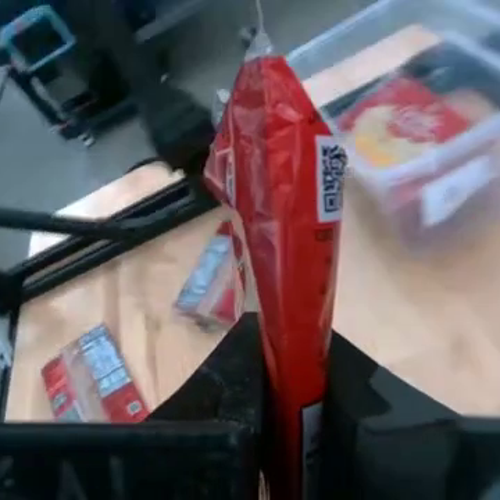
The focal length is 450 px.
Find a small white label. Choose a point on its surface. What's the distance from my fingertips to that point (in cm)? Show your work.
Where the fingertips would meet: at (267, 329), depth ≈ 10.9 cm
Small white label: at (446, 193), depth ≈ 38.7 cm
Ahead = object depth - fingertip depth = 38.7 - 10.9 = 27.8 cm
Right of the fingertips ≈ 18.2 cm
Down from the fingertips ≈ -7.0 cm
Total distance = sqrt(ahead^2 + right^2 + down^2) = sqrt(27.8^2 + 18.2^2 + (-7.0)^2) = 34.0 cm
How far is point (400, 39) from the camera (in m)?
0.513
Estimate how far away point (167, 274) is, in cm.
60.6
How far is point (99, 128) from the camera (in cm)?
273.9
